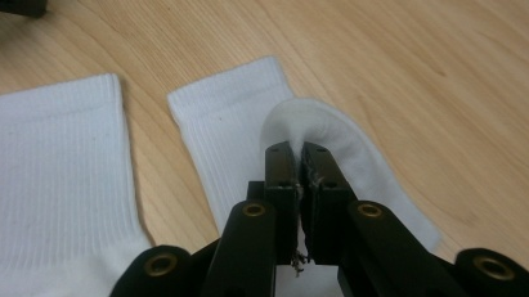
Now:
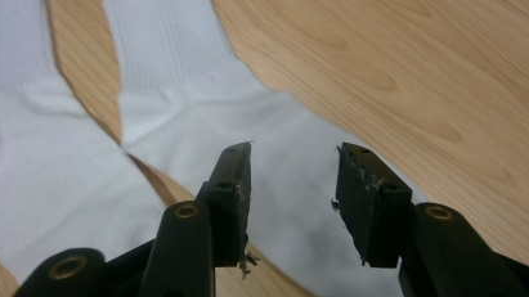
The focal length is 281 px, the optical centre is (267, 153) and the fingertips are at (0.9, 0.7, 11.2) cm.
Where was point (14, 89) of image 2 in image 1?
[93, 254]
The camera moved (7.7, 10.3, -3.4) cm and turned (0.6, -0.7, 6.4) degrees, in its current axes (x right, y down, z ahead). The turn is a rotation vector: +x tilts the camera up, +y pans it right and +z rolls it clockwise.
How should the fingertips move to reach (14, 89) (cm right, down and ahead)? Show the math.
Same point in image 1: (93, 254)
Lens distortion: small
Without the rotation = (93, 254) rotated by (-0.6, 0.7, -6.4) degrees = (109, 275)
Disparity in y = 275 - 89 = 186 px
Pixels from centre = 275 - 153 = 122 px
Depth = (focal length * move down - pixels from centre * move ahead) / disparity = (281 * 10.3 - 122 * (-3.4)) / 186 = (2894.3 - (-414.8)) / 186 = 3309.1 / 186 = 17.8 cm
Right of the camera: about -16.2 cm
Down from the camera: about -4.1 cm
From the fingertips = (right, down, depth) - fingertips = (-16.2, -4.1, 17.8) - (0.9, 0.7, 11.2) = (-17.1, -4.8, 6.6) cm
If I closed now, would that point be between the fingertips? no
